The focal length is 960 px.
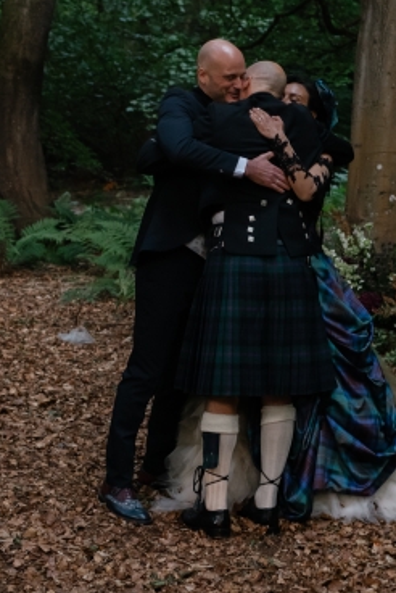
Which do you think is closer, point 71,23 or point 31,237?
point 31,237

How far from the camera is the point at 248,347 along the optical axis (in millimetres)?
3680

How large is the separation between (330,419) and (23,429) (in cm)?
176

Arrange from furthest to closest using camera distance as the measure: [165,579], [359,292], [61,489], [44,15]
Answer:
[44,15], [359,292], [61,489], [165,579]

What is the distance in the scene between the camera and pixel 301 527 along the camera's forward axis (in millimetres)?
3990

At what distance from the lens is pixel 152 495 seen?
4.22 meters

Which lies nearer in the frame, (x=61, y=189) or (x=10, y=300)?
(x=10, y=300)

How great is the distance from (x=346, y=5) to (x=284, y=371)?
6733 millimetres

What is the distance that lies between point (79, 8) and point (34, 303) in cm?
601

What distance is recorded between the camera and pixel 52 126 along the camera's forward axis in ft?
40.0

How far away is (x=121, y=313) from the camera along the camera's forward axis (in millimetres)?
7240

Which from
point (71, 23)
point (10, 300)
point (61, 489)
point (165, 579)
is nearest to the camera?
point (165, 579)

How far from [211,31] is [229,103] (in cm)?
813

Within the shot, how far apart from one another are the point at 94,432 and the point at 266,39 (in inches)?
214

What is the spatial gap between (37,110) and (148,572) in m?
6.54

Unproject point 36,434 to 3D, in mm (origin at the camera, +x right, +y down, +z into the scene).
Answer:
(-813, 692, 4986)

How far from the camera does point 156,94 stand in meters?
12.1

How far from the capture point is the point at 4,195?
951 centimetres

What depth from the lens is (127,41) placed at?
12.6m

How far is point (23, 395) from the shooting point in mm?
5511

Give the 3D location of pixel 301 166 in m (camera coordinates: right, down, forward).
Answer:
(0.40, -0.50, 3.65)

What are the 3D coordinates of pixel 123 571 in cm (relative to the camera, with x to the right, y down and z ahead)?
(-27, 100, 361)

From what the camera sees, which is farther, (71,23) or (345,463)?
(71,23)
